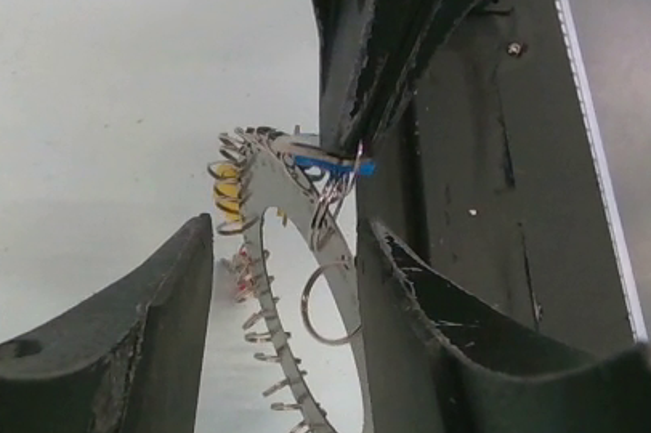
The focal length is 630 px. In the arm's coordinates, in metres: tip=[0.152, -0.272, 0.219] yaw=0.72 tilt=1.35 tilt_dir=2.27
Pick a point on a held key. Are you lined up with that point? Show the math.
Held key: at (331, 164)
Where the gripper would land if it went straight down: (251, 368)
Error right in the image: about 0.012 m
Error up in the image: about 0.018 m
Image right, in the arm's axes = (cos(yaw), sin(yaw)) = (cos(0.72), sin(0.72)) = (0.752, 0.659)
Image up, in the arm's axes = (-sin(yaw), cos(yaw)) = (-0.659, 0.752)
Move = error right * image right + error up * image up = 0.012 * (0.752, 0.659) + 0.018 * (-0.659, 0.752) = (-0.003, 0.021) m
Target = tip + move = (0.152, -0.272) + (-0.003, 0.021) = (0.149, -0.251) m
Distance to move = sqrt((-0.003)^2 + 0.021^2) = 0.021 m
Lined up (within 0.02 m)? 0.021 >= 0.02, so no
